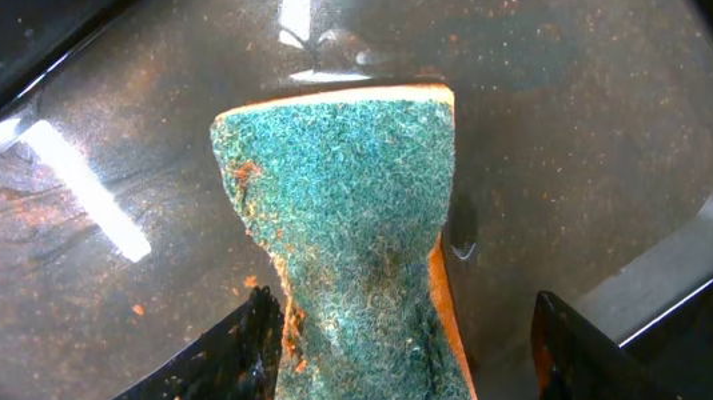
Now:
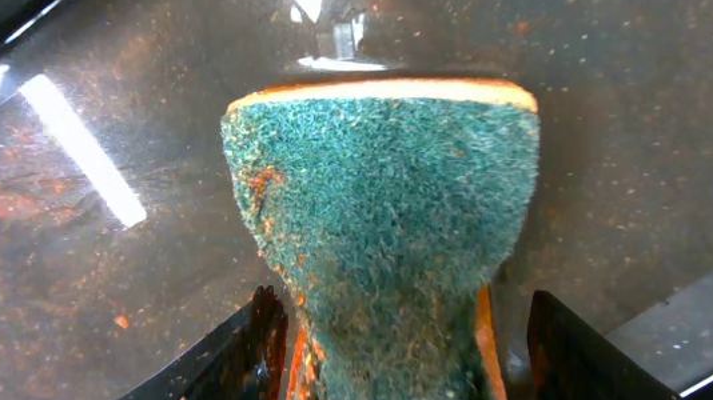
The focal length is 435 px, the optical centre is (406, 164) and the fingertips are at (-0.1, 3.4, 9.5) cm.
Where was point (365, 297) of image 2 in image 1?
[329, 258]
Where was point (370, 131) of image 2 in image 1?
[323, 127]
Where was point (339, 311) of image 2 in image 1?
[310, 272]
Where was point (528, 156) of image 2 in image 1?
[445, 138]
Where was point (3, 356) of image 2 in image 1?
[39, 347]
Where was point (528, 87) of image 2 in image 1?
[455, 87]
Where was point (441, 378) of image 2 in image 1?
[399, 325]
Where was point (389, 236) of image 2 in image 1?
[344, 208]
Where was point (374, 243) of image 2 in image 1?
[332, 213]
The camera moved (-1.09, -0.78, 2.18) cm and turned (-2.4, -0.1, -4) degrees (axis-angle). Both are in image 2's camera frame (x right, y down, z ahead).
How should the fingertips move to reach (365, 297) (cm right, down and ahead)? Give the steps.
Same point in image 1: (329, 258)
Lens distortion: small
With the camera's turn undone = (329, 258) rotated by (2.4, 0.1, 4) degrees = (325, 234)
Parallax in y = 234 - 297 = -63 px
Pixels from centre = 234 - 164 = 70 px
Depth = (focal length * move down - pixels from centre * move ahead) / parallax = (435 * (-0.78) - 70 * 2.18) / (-63) = (-339.3 - 152.6) / (-63) = -491.9 / (-63) = 7.8 cm
Right of the camera = (x - centre x) * depth / focal length = (365 - 406) * 7.8 / 435 = -0.7 cm
Down from the camera = (y - centre y) * depth / focal length = (297 - 164) * 7.8 / 435 = 2.4 cm
Offset = (right, down, depth) - fingertips = (-0.7, 2.4, 7.8) - (-0.1, 3.4, 9.5) = (-0.6, -1.0, -1.7) cm
Between the fingers? maybe
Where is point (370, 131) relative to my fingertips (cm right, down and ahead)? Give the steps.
Same point in image 1: (323, 127)
Lens distortion: small
With the camera's turn undone = (323, 127) rotated by (2.4, 0.1, 4) degrees = (327, 103)
Parallax in x = 327 - 370 = -43 px
Pixels from centre = 327 - 406 = -79 px
Depth = (focal length * move right - pixels from centre * move ahead) / parallax = (435 * (-1.09) - (-79) * 2.18) / (-43) = (-474.15 - (-172.22)) / (-43) = -301.93 / (-43) = 7.0 cm
Right of the camera = (x - centre x) * depth / focal length = (370 - 406) * 7.0 / 435 = -0.6 cm
Down from the camera = (y - centre y) * depth / focal length = (131 - 164) * 7.0 / 435 = -0.5 cm
Offset = (right, down, depth) - fingertips = (-0.6, -0.5, 7.0) - (-0.1, 3.4, 9.5) = (-0.5, -3.9, -2.5) cm
Between the fingers? no
